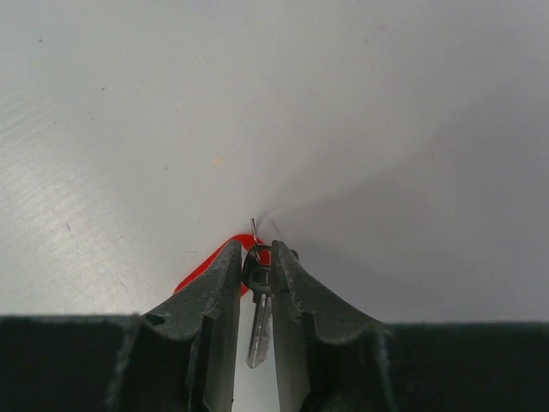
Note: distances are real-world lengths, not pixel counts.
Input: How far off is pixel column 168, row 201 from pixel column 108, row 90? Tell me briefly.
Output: About 0.058 m, straight-line.
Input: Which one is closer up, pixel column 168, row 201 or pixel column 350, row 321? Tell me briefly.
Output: Should be pixel column 350, row 321.
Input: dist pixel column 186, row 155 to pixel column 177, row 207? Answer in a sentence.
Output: I get 0.023 m.
